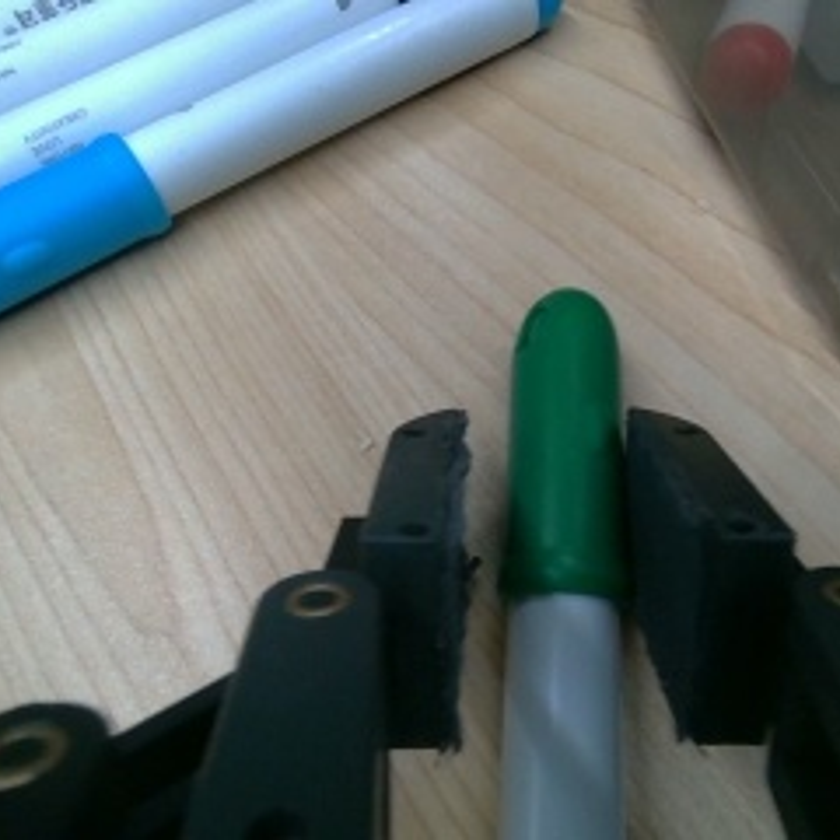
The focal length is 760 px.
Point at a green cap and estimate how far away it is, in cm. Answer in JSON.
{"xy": [568, 554], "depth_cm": 8.2}
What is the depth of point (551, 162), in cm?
14.2
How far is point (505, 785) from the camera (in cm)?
7.5
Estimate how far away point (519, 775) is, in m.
0.074
